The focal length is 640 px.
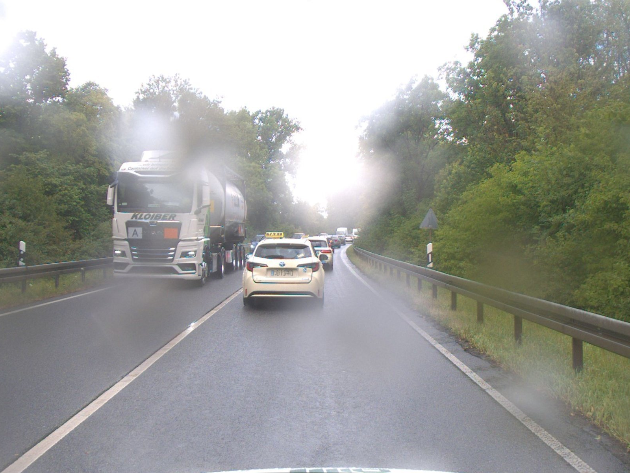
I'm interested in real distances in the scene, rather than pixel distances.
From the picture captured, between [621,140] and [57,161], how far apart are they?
22.8m

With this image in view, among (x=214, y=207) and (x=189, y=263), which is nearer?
(x=189, y=263)

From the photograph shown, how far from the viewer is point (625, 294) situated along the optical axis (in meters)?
10.8

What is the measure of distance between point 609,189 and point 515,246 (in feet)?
14.8

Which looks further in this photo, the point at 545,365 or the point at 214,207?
the point at 214,207

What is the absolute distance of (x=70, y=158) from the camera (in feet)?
95.7

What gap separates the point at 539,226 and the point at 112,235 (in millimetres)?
18526

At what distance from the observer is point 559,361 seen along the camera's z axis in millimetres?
7080

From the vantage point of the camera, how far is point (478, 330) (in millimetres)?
9730

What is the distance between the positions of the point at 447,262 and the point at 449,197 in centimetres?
521

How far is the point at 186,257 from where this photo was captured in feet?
61.0

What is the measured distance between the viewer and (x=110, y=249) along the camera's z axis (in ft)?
84.5

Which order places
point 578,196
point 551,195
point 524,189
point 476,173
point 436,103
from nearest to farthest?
1. point 578,196
2. point 551,195
3. point 524,189
4. point 476,173
5. point 436,103

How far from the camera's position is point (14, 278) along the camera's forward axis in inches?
574

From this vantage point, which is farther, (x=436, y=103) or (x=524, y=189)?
(x=436, y=103)

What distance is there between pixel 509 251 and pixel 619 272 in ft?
20.9

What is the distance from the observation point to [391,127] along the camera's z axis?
4233 centimetres

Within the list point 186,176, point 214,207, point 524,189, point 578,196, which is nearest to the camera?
point 578,196

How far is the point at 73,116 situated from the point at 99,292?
1365 centimetres

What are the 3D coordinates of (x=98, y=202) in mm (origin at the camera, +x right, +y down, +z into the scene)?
(-10759, -1628, 31443)

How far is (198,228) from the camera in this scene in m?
18.6

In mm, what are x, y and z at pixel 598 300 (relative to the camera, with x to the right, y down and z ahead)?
(4938, 1065, 11146)

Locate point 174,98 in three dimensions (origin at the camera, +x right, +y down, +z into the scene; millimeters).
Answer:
(-11233, -10505, 50587)
